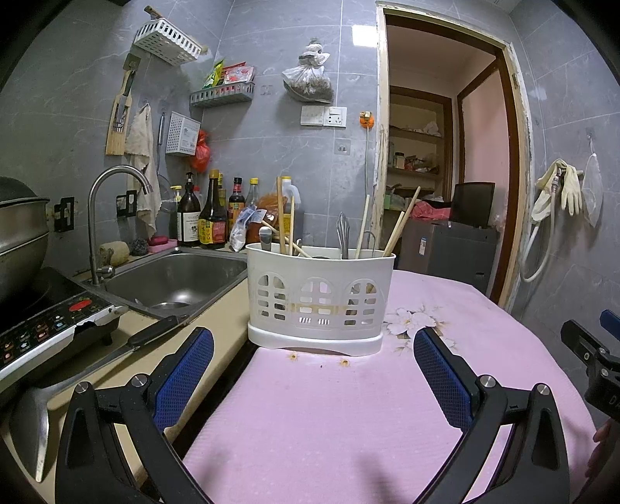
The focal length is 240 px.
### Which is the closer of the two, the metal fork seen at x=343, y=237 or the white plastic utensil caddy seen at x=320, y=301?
white plastic utensil caddy

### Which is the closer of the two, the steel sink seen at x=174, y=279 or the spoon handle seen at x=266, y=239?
spoon handle

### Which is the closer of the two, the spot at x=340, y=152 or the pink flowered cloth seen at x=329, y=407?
pink flowered cloth seen at x=329, y=407

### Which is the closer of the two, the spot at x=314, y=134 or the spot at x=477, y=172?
spot at x=314, y=134

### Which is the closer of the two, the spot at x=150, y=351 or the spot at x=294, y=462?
spot at x=294, y=462

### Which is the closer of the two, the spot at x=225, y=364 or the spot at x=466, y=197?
spot at x=225, y=364

